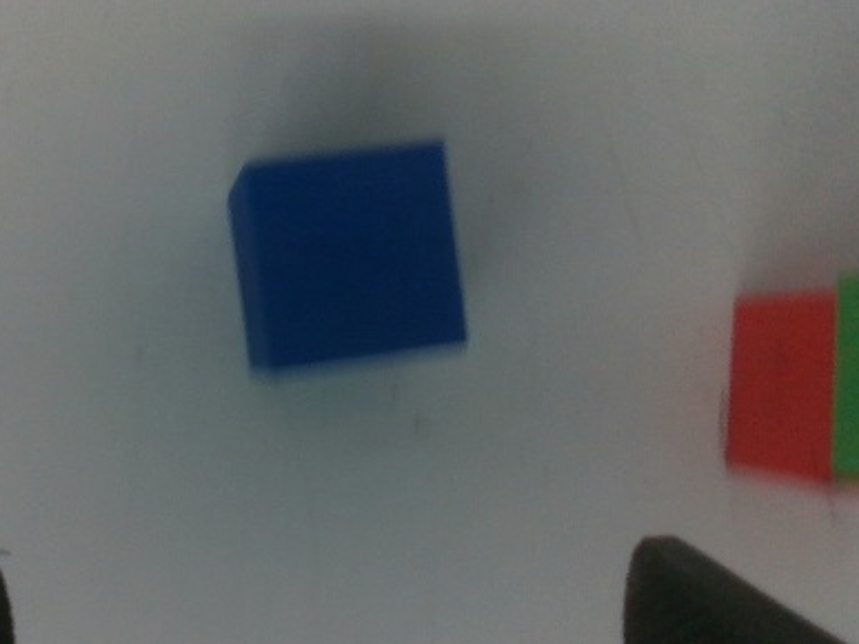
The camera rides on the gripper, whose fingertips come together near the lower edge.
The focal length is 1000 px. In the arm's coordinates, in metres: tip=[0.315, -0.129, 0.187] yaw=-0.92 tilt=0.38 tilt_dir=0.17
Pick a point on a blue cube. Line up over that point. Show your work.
Blue cube: pixel (340, 216)
Where the gripper would land: (199, 455)
Gap right in the image ≈ 0.031 m
Gap up in the image ≈ 0.063 m
Image right, in the arm's axes = (cos(yaw), sin(yaw)) = (cos(-0.92), sin(-0.92)) = (0.606, -0.796)
Image up, in the arm's axes = (-sin(yaw), cos(yaw)) = (0.796, 0.606)
Move = gap right × image right + gap up × image up = 0.031 × (0.606, -0.796) + 0.063 × (0.796, 0.606) = (0.069, 0.014) m
Target = tip + move = (0.315, -0.129) + (0.069, 0.014) = (0.384, -0.115) m
Length of the move = √(0.069² + 0.014²) = 0.070 m
Lined up before moving (within 0.02 m)? 0.070 ≥ 0.02, so no
